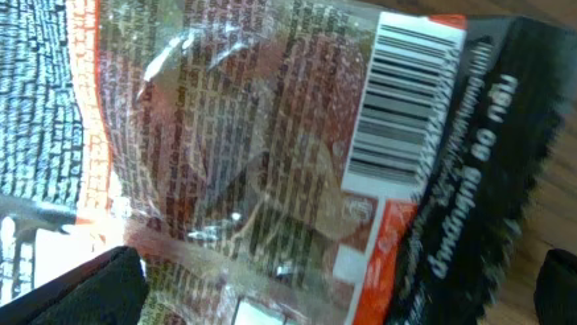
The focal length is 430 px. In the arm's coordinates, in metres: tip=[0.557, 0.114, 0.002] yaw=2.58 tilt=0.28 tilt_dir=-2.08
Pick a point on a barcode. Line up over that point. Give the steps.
Barcode: at (413, 65)
Spot straight below the gripper: (331, 271)
Offset right in the picture ≈ 0.015 m
Offset up in the picture ≈ 0.046 m
Picture right, in the arm's axes = (cos(yaw), sin(yaw)) = (cos(2.58), sin(2.58)) = (-0.846, 0.533)
Picture up, in the arm's axes = (-sin(yaw), cos(yaw)) = (-0.533, -0.846)
Move = offset right × picture right + offset up × picture up = 0.015 × (-0.846, 0.533) + 0.046 × (-0.533, -0.846) = (-0.037, -0.031) m
Target = tip + move = (0.557, 0.114) + (-0.037, -0.031) = (0.520, 0.083) m
Length of the move = √((-0.037)² + (-0.031)²) = 0.048 m
Lined up already (within 0.02 m)? 0.048 ≥ 0.02, so no
